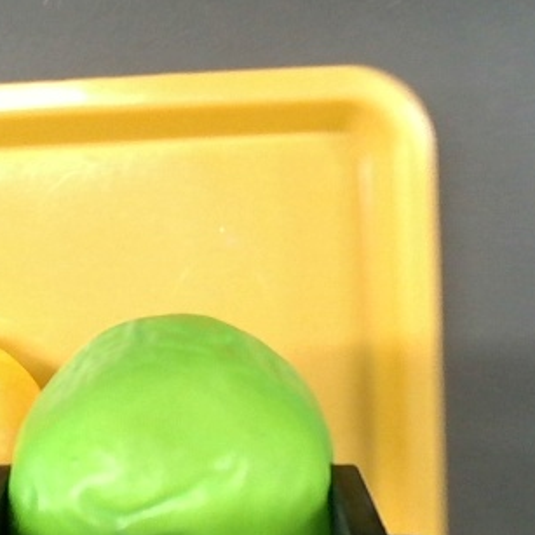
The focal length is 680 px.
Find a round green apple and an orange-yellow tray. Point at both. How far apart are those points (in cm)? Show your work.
Round green apple: at (169, 483), depth: about 12.2 cm
Orange-yellow tray: at (18, 216), depth: about 31.6 cm
Difference across the image: about 10.2 cm
Depth difference = 31.6 - 12.2 = 19.4 cm
Total distance = sqrt(difference across the image^2 + depth difference^2) = sqrt(10.2^2 + 19.4^2) = 21.9 cm
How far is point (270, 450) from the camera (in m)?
0.13
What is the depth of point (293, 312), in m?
0.32
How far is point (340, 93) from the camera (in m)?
0.28
